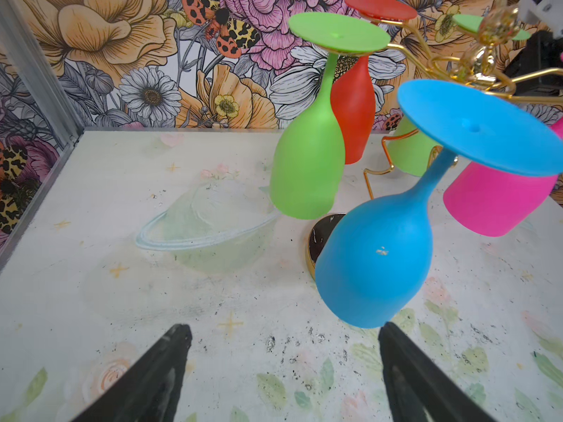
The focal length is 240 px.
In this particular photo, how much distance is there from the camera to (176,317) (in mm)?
330

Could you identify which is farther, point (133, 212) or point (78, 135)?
point (78, 135)

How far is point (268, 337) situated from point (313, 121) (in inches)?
10.48

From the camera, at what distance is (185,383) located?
11.38 inches

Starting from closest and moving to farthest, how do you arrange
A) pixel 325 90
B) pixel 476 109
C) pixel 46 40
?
pixel 476 109 < pixel 325 90 < pixel 46 40

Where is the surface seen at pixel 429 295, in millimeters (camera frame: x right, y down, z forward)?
(242, 129, 389)

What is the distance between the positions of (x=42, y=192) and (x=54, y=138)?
12.8cm

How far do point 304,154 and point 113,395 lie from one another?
198mm

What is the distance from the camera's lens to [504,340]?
14.13 inches

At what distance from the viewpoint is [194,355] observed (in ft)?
1.01

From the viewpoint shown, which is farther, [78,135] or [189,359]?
[78,135]

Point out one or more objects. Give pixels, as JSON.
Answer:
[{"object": "hanging blue glass", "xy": [376, 262]}]

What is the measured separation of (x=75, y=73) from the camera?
0.49 metres

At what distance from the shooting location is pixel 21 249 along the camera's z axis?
36.1 cm

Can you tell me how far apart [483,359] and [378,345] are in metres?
0.15

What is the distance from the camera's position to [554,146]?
10.1 cm

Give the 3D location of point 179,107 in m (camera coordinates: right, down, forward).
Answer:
(-0.248, -0.237, 0.576)

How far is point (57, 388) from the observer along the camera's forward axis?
0.27 m
